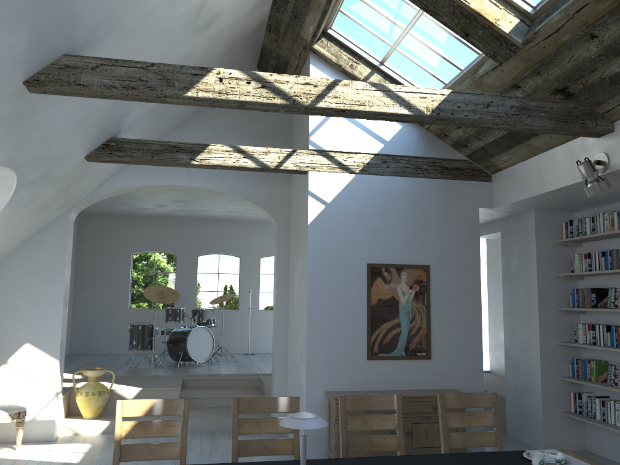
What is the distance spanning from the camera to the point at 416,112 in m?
4.21

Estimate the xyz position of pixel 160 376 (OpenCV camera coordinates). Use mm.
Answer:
(-2300, 2215, 8364)

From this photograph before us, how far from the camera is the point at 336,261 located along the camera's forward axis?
19.6 ft

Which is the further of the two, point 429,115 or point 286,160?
point 286,160

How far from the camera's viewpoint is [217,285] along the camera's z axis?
12100 mm

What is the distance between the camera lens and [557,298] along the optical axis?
6.43 metres

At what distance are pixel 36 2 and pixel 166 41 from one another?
168 centimetres

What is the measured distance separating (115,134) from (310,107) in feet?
8.52

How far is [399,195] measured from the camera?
6200 mm

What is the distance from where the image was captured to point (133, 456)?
138 inches

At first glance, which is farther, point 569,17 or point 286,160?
point 286,160

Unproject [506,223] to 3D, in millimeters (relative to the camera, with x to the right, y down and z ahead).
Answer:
(2562, -112, 7098)

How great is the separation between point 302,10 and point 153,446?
429 cm

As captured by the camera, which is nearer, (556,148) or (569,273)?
(556,148)

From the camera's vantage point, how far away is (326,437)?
572 centimetres

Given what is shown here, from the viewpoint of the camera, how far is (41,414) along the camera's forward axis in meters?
6.37

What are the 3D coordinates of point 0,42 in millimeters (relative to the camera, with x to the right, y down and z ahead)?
(-1800, -1110, 3174)

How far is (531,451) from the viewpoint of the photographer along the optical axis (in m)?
3.07

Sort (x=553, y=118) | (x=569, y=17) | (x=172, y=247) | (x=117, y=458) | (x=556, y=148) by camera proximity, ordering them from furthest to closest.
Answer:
(x=172, y=247)
(x=556, y=148)
(x=553, y=118)
(x=569, y=17)
(x=117, y=458)

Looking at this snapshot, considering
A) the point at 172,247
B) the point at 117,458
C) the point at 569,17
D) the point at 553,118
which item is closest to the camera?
the point at 117,458

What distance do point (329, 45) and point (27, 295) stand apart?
460 centimetres

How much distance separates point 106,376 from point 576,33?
24.6 ft

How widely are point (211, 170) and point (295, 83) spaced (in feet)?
10.8
